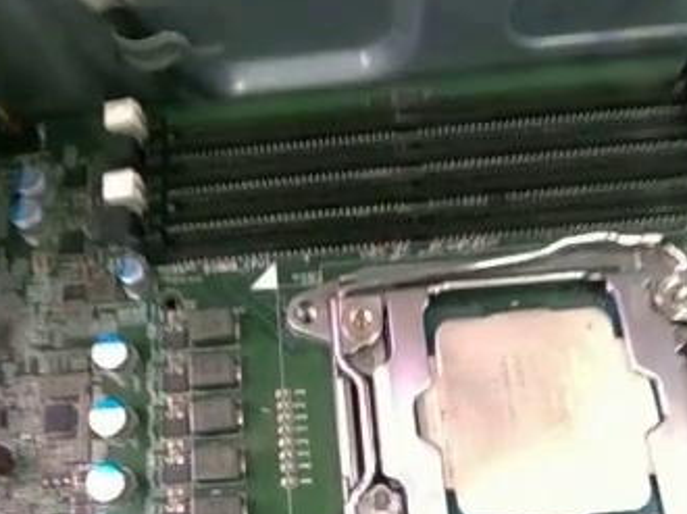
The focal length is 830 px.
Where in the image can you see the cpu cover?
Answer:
(384,413)
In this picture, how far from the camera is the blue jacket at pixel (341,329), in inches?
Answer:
The camera can't see the blue jacket from here.
